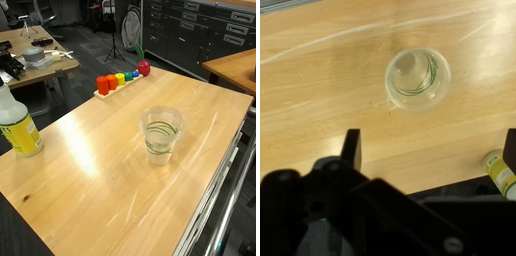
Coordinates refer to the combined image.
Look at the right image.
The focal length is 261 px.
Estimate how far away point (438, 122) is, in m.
0.55
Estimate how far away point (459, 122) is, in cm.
55.4
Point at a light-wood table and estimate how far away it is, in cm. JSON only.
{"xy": [304, 89], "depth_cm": 48.9}
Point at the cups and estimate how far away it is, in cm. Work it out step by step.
Position in the image: (417, 80)
Edges: (384, 79), (450, 79)
Size in pixels = 450 - 384 = 66 px
True size ≈ 11.9 cm
Depth = focal length · true size / size in pixels = 261 · 11.9 / 66 = 47.1 cm
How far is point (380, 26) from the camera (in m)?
0.45
